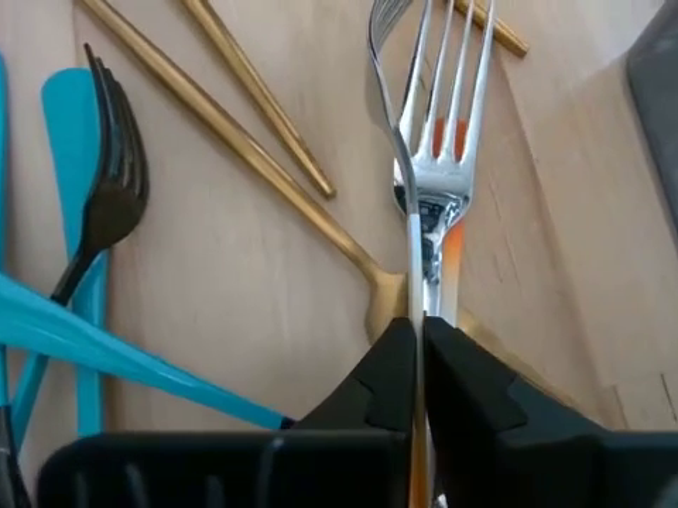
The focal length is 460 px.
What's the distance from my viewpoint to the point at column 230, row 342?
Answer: 127 mm
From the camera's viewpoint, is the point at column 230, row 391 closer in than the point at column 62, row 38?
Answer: Yep
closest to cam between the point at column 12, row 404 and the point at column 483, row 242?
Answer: The point at column 12, row 404
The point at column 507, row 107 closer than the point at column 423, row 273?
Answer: Nope
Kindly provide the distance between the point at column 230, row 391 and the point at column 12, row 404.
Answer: 48 mm
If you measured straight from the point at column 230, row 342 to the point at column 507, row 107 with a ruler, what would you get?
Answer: 118 mm
